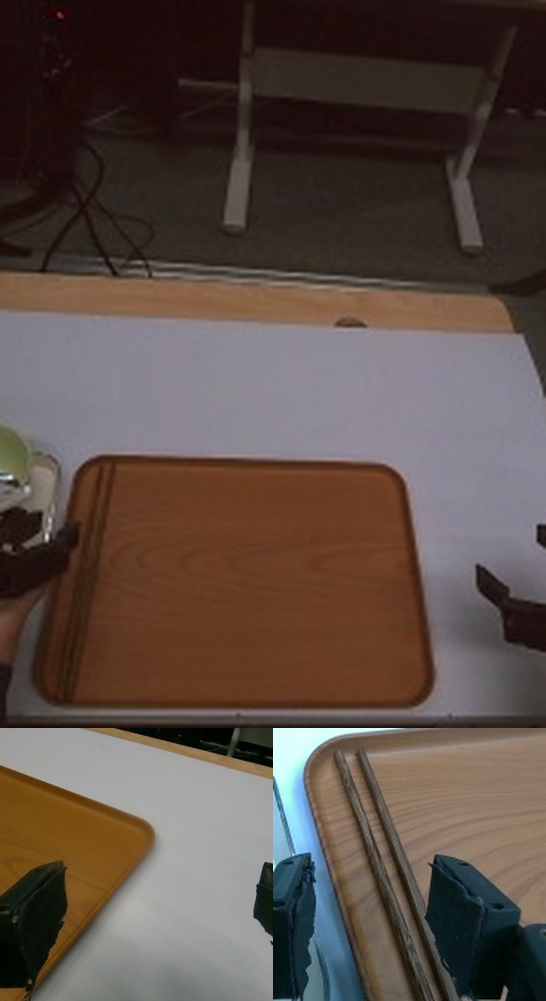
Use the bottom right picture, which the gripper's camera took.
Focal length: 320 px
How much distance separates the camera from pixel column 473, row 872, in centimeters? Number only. 9.8
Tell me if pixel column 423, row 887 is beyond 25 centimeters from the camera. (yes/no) no
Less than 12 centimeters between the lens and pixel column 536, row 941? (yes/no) yes
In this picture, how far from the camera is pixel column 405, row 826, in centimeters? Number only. 17.7
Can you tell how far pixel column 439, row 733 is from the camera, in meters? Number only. 0.210
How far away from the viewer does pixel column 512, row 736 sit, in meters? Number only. 0.237
